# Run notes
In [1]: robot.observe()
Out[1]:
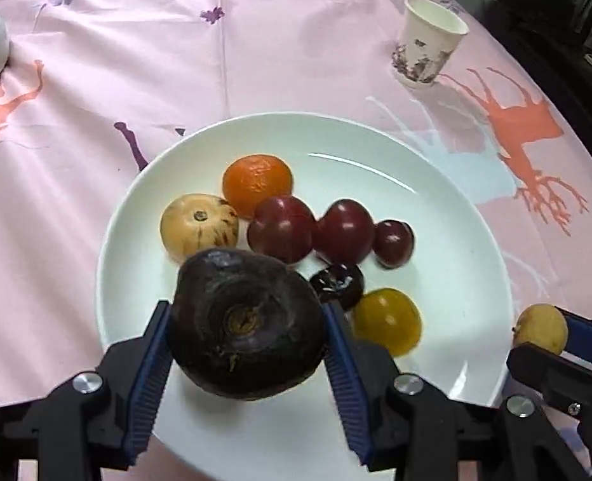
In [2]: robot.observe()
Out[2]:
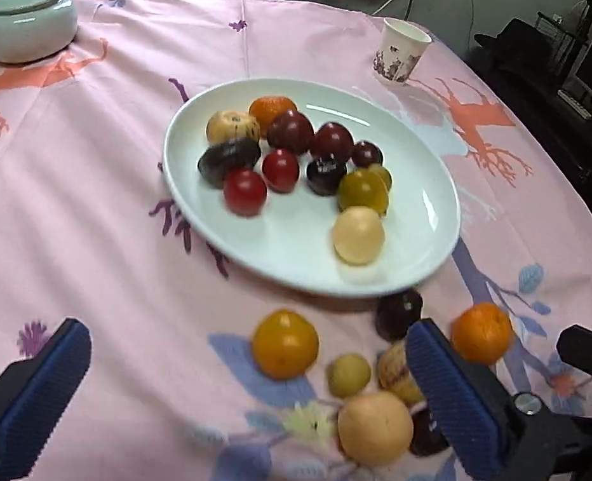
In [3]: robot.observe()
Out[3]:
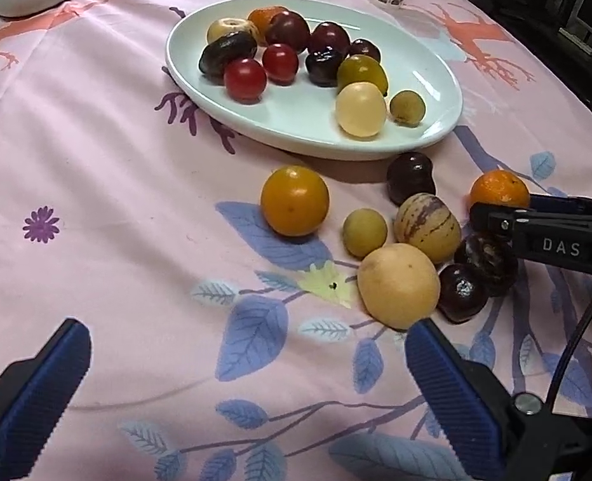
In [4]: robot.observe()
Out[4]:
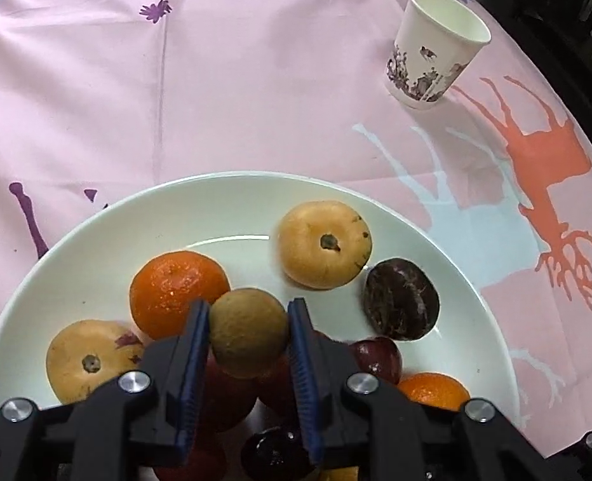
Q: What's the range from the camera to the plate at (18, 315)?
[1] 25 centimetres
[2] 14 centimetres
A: 2
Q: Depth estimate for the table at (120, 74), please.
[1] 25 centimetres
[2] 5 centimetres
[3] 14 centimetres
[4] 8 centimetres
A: 1
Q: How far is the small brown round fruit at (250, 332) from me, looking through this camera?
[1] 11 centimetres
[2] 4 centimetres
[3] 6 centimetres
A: 1
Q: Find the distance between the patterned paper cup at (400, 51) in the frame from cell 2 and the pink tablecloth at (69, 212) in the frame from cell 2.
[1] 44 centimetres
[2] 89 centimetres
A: 1
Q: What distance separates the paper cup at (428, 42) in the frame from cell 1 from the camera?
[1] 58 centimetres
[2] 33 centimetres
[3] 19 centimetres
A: 2
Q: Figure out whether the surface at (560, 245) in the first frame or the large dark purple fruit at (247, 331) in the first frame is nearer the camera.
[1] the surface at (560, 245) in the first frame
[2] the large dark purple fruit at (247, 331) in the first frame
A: 2
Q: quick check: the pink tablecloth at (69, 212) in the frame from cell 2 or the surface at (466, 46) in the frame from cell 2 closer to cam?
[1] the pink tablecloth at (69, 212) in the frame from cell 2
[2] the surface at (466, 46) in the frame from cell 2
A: 1
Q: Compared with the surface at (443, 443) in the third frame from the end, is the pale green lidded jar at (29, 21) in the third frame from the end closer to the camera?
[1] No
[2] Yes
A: 1
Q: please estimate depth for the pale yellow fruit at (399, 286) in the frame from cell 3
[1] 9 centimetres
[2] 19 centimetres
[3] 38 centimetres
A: 2
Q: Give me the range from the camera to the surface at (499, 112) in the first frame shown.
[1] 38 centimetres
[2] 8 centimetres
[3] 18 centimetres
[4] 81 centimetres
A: 1
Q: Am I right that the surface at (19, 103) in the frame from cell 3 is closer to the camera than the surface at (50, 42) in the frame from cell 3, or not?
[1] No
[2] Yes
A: 2
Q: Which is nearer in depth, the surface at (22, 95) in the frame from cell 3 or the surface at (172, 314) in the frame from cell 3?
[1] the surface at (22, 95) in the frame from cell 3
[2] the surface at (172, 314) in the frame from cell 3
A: 2
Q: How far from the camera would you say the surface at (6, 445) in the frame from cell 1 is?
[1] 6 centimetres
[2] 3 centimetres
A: 1
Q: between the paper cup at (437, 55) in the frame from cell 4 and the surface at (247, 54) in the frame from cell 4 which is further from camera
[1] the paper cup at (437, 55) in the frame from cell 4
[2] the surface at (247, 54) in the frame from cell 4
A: 2
